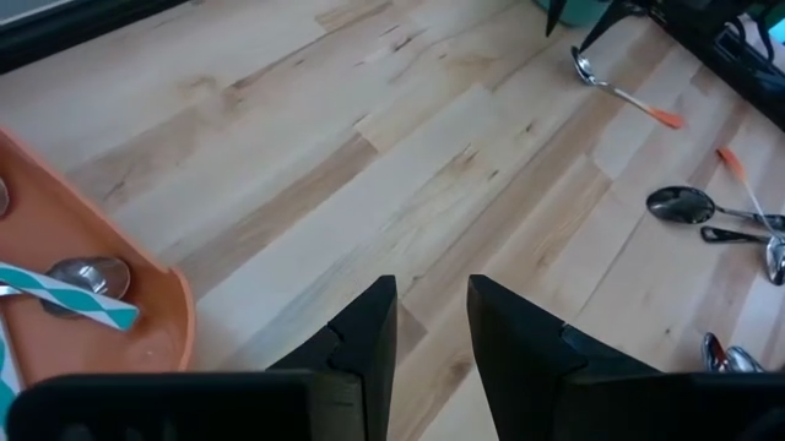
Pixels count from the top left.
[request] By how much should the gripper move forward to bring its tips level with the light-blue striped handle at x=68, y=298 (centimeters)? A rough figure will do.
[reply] 11 cm
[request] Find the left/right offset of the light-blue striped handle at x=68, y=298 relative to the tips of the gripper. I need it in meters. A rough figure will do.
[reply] 0.20 m left
